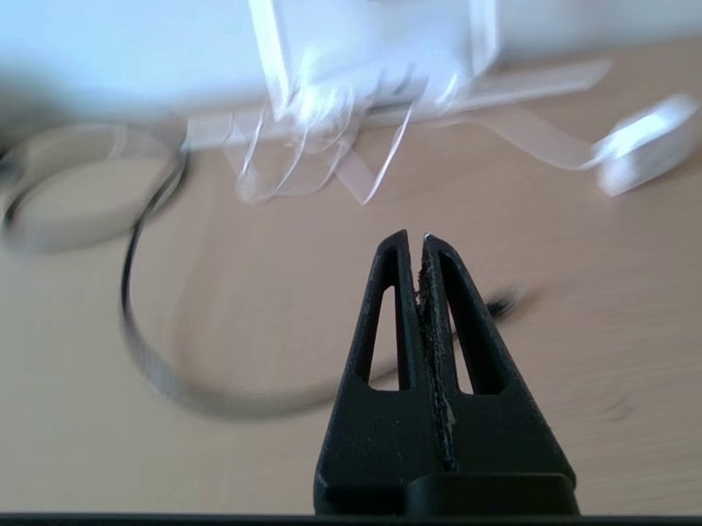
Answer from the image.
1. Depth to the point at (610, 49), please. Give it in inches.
22.5 inches
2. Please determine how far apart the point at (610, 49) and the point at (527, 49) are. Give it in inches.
4.1 inches
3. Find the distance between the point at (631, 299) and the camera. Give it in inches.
13.0 inches
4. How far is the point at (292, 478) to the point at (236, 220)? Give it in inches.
9.9 inches
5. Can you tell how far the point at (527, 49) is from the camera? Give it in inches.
22.7 inches
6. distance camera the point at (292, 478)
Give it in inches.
10.5 inches
